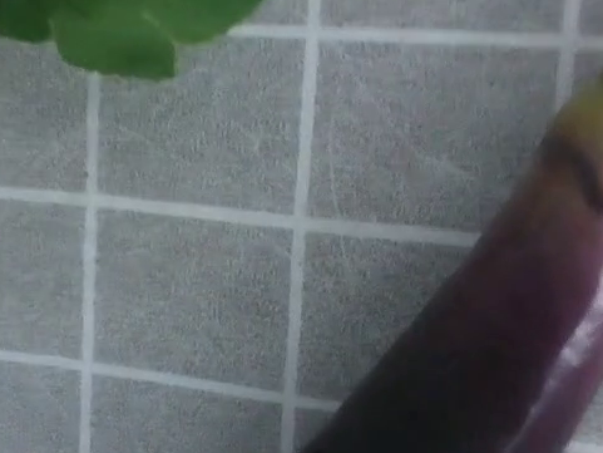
**Question:** Tell which is farther away: the surface at (x=19, y=77) or the purple eggplant at (x=533, y=335).
(A) the surface at (x=19, y=77) (B) the purple eggplant at (x=533, y=335)
**Answer:** A

**Question:** Tell which is farther away: the surface at (x=498, y=294) or the surface at (x=89, y=42).
(A) the surface at (x=89, y=42) (B) the surface at (x=498, y=294)
**Answer:** A

**Question:** Along the viewing direction, how far away is the surface at (x=57, y=438)?
(A) 0.902 meters (B) 0.284 meters (C) 0.506 meters (D) 1.607 meters
**Answer:** B

**Question:** Need depth of the surface at (x=311, y=424) from the camera.
(A) 0.264 meters (B) 0.498 meters (C) 0.074 meters (D) 0.139 meters
**Answer:** A

**Question:** How far is the surface at (x=277, y=271) from where the picture was taken?
(A) 0.261 meters (B) 0.118 meters (C) 0.176 meters
**Answer:** A

**Question:** depth from camera for the surface at (x=240, y=419)
(A) 0.269 meters (B) 0.387 meters (C) 0.558 meters
**Answer:** A

